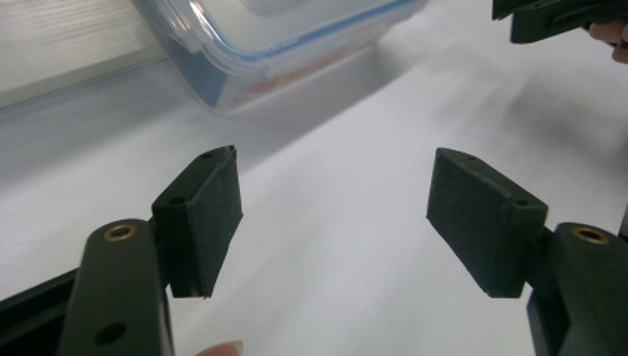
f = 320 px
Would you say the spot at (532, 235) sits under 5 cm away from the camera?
nope
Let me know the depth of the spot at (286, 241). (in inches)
approx. 6.9 in
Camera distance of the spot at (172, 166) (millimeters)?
approx. 180 mm
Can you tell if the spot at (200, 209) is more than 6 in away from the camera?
nope
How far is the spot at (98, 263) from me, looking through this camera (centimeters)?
approx. 6.2 cm
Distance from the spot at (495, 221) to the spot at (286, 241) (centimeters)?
approx. 11.5 cm
